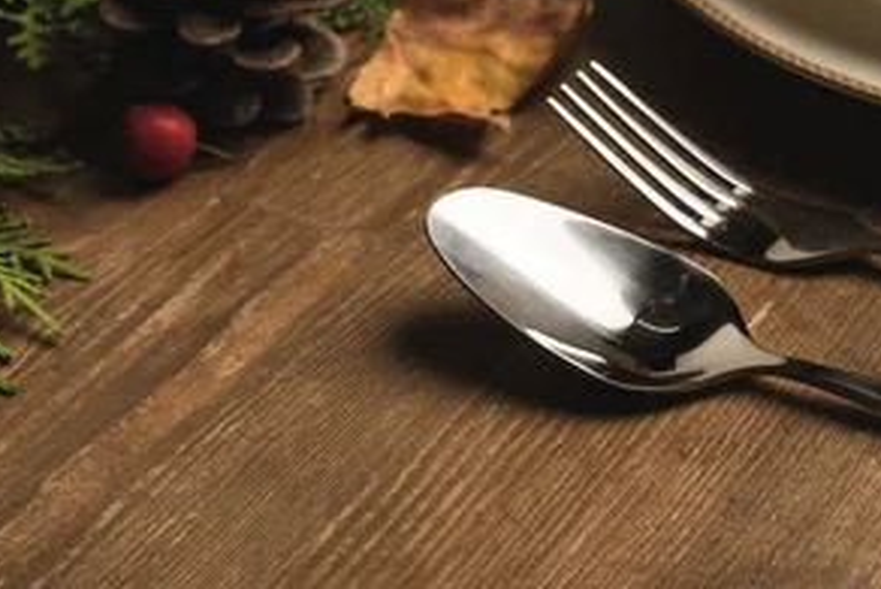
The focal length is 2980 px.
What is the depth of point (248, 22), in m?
0.586
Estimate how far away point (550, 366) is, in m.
0.524
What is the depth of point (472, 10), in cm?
62.0
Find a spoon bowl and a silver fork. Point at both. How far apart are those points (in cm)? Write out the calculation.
Spoon bowl: pixel (595, 294), depth ≈ 52.6 cm
Silver fork: pixel (849, 243), depth ≈ 54.3 cm
Difference across the image ≈ 4.5 cm
Depth difference = 54.3 - 52.6 = 1.7 cm
Total distance = √(difference across the image² + depth difference²) = √(4.5² + 1.7²) = 4.8 cm
